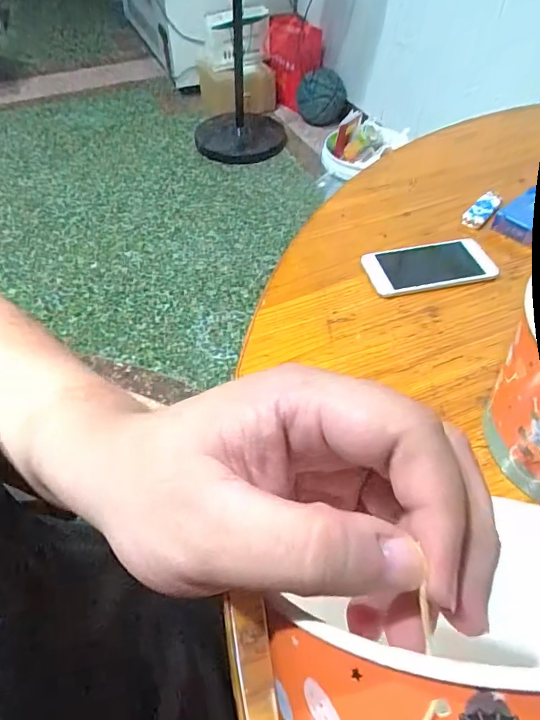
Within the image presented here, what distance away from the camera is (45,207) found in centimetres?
187.4

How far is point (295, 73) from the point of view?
205.5cm

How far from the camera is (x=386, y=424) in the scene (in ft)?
0.446

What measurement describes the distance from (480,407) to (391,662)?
12.32 inches

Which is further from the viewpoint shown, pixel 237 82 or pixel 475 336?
pixel 237 82

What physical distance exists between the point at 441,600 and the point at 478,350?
35.7 centimetres

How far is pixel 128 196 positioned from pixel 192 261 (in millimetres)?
509

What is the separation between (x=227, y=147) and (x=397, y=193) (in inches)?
65.03

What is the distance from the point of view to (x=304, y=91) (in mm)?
2088

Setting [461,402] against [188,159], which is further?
[188,159]

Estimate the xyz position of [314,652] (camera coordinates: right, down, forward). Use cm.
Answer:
(1.4, 9.5, 15.6)

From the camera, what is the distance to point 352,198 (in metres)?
0.591

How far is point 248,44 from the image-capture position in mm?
2128

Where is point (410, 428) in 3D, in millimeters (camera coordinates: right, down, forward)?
(39, 19, 134)

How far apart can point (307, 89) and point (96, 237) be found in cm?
111.5

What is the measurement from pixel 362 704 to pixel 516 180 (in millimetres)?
667

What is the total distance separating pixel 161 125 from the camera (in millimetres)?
2196

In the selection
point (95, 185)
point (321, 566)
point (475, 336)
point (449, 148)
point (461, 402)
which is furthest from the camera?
point (95, 185)

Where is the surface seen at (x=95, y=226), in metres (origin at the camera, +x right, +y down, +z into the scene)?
(-0.659, -0.504, 1.814)

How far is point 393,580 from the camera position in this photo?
12.9 cm

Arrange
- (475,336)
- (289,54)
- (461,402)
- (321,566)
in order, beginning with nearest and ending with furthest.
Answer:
(321,566) < (461,402) < (475,336) < (289,54)

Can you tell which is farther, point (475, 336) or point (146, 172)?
point (146, 172)

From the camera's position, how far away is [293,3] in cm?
207.7
